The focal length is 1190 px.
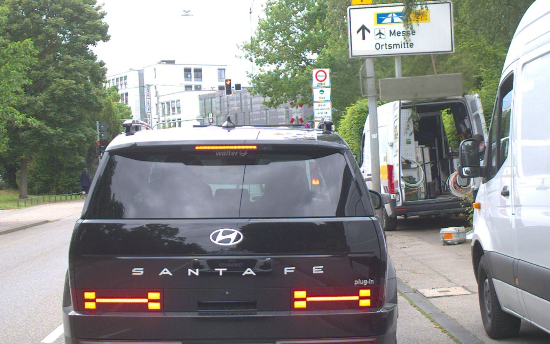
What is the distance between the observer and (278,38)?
205 ft

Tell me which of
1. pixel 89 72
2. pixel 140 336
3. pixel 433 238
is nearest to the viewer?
pixel 140 336

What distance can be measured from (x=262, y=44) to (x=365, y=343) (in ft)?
188

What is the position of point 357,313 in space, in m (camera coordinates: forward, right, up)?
(6.01, 0.42, -0.71)

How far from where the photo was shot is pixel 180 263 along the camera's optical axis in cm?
593

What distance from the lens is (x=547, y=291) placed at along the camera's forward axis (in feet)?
25.3

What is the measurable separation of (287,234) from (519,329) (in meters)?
3.92

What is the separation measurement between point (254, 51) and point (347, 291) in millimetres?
57013

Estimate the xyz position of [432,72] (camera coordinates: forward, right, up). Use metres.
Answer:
(22.78, 3.00, 1.88)

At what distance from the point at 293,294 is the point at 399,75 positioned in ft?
56.3

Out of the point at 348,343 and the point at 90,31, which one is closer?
the point at 348,343

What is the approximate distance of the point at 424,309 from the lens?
12260mm

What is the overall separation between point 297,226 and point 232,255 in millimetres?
355

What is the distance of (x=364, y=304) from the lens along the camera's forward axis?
6042mm

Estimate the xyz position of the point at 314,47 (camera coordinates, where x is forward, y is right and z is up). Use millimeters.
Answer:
(63448, 2103, 6553)

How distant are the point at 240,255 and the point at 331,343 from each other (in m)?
0.64

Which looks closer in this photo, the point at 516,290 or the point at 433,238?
the point at 516,290

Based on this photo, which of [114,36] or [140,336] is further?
[114,36]

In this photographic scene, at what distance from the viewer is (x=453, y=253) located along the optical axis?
18.5 meters

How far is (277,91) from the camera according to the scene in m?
65.1

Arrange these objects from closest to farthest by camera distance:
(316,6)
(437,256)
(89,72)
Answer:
(437,256)
(89,72)
(316,6)

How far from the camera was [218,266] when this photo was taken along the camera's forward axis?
599cm

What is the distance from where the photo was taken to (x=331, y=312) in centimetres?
600
